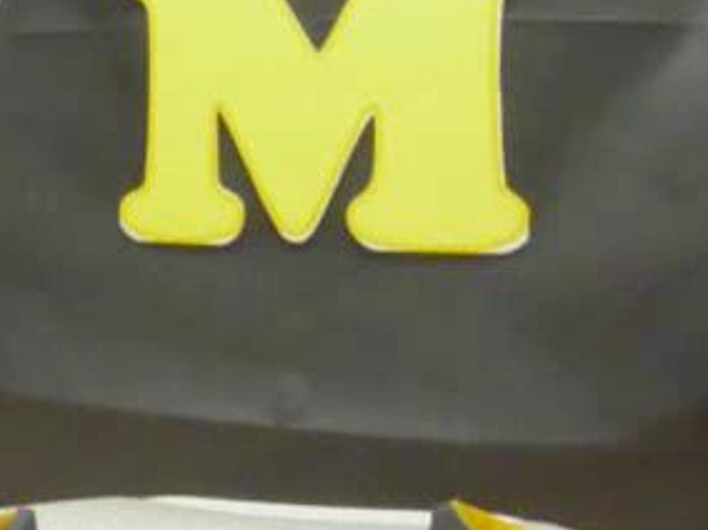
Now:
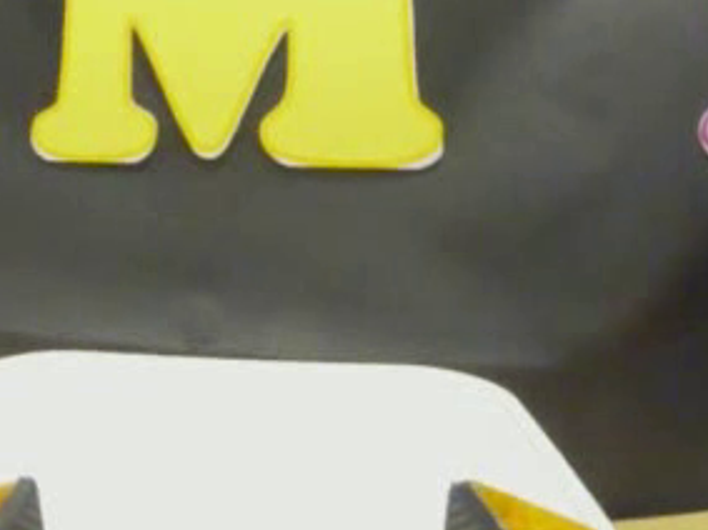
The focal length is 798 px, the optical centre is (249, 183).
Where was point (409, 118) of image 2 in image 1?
[495, 204]
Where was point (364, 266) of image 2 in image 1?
[450, 348]
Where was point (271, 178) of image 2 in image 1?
[358, 262]
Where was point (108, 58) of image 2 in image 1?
[195, 141]
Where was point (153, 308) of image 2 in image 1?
[245, 384]
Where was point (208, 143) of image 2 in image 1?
[296, 227]
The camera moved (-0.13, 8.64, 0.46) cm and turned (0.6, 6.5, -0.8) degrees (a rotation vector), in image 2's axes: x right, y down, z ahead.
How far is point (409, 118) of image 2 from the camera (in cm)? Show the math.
Match in image 1: (495, 204)
Lens distortion: too large to triangulate
Estimated depth ≈ 63.7 cm
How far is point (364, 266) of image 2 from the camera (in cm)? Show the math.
Match in image 1: (450, 348)
Lens distortion: too large to triangulate
Estimated depth ≈ 64.1 cm
